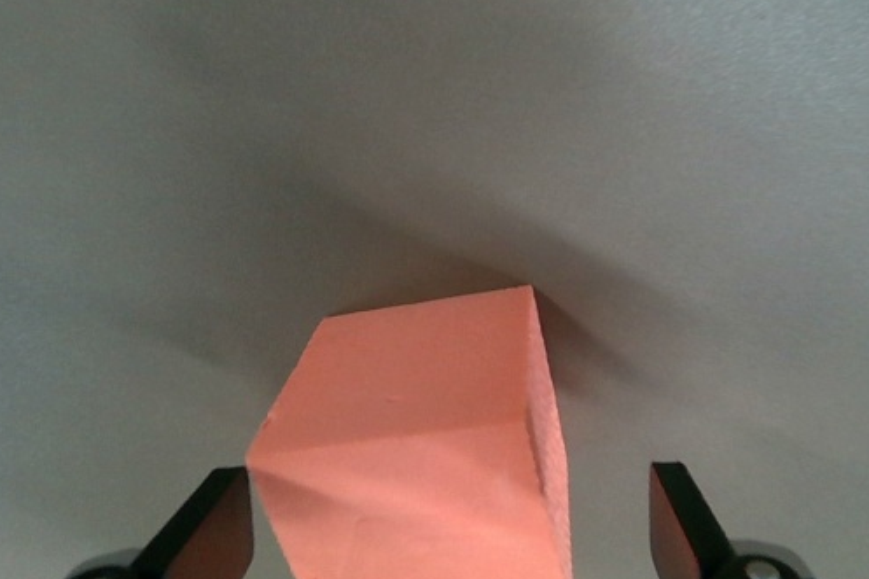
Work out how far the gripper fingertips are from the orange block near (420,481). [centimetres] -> 2.6
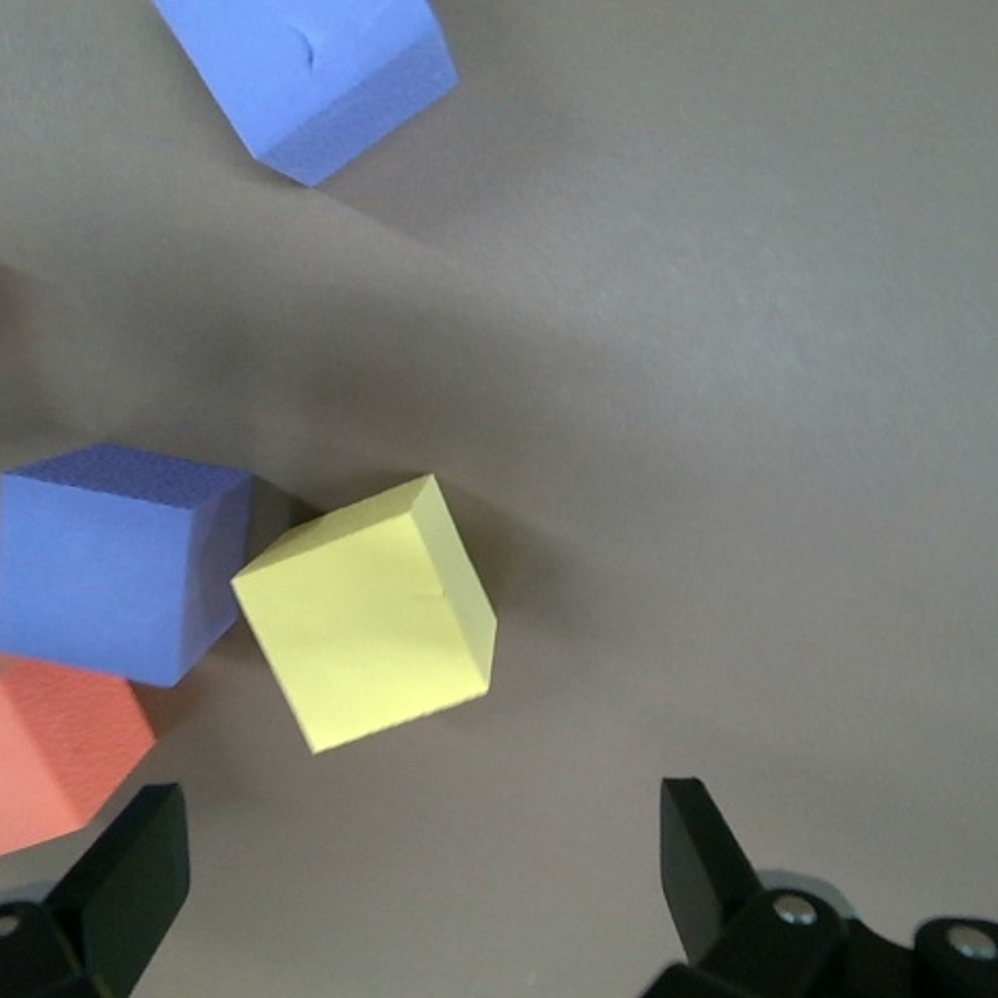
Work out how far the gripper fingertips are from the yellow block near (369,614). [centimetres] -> 8.6
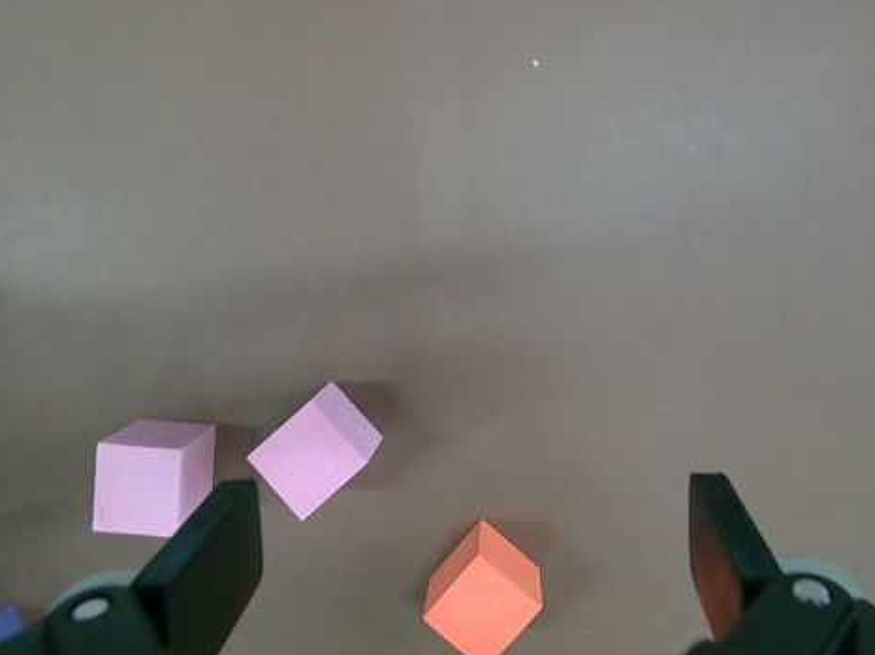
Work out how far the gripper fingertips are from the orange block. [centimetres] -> 40.0
